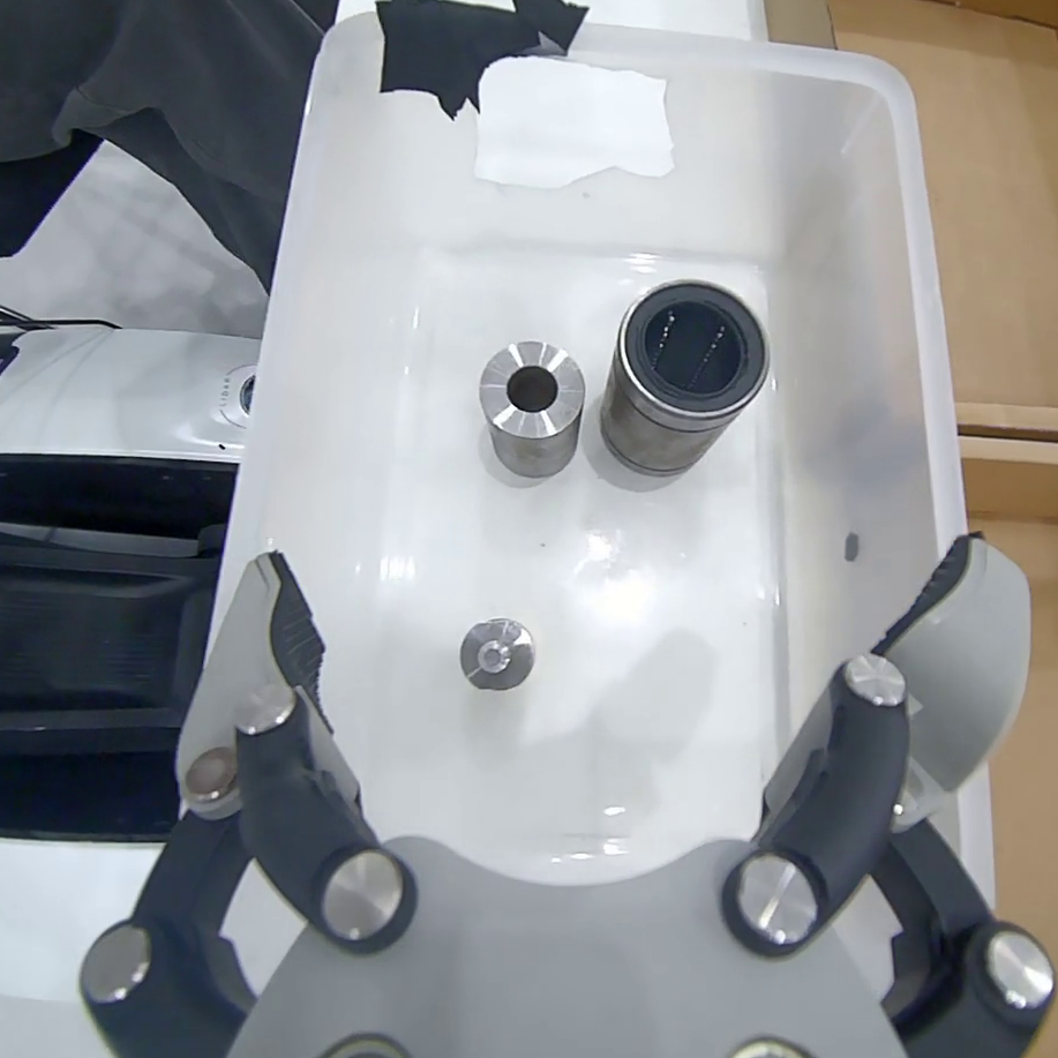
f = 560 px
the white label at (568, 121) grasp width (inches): 1.8
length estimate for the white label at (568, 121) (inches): 2.8
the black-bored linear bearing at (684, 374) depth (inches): 8.0
